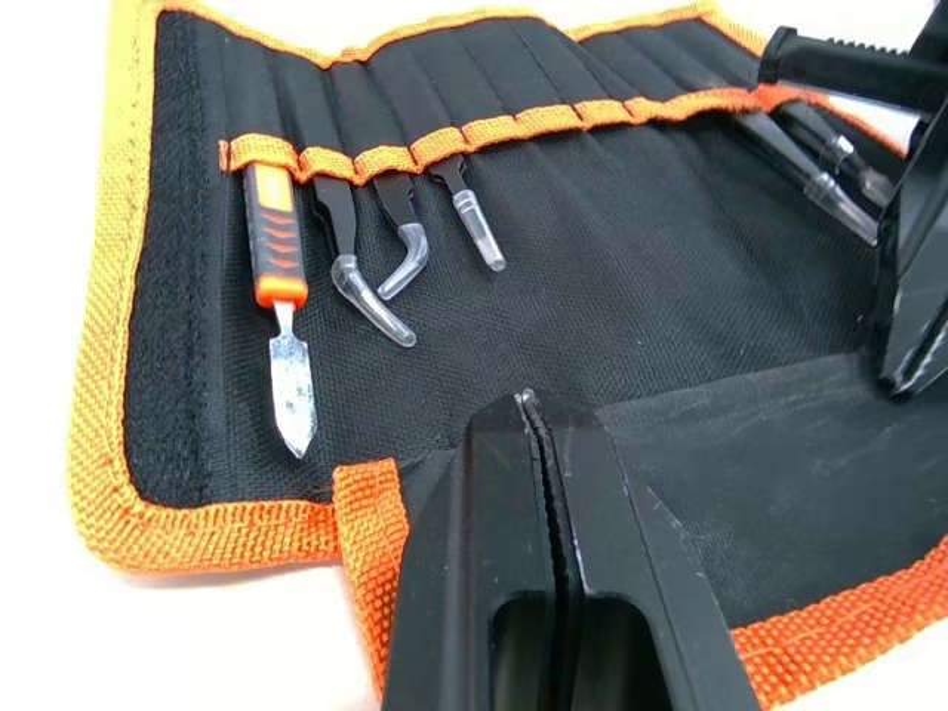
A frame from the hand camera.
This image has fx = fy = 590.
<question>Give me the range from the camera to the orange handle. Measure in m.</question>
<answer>Around 0.136m</answer>
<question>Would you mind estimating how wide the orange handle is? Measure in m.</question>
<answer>Around 0.010m</answer>
